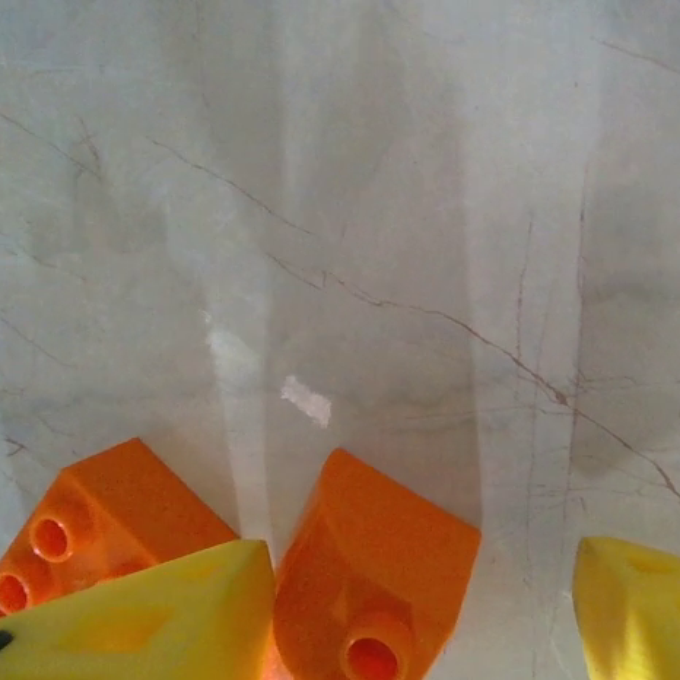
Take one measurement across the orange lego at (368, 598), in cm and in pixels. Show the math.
Real span ≈ 2.9 cm
Edge pixels: (281, 560), (450, 634)
Span in the image = sqrt((450 - 281)^2 + (634 - 560)^2) = 184 px
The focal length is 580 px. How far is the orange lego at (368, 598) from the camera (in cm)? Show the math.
Distance from the camera = focal length * real span / span in the image = 580 * 2.9 / 184 = 9.1 cm
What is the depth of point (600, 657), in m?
0.080
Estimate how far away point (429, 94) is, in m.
0.094
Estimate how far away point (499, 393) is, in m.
0.099
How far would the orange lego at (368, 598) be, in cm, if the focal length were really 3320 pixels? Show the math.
Distance from the camera = focal length * real span / span in the image = 3320 * 2.9 / 184 = 52.3 cm
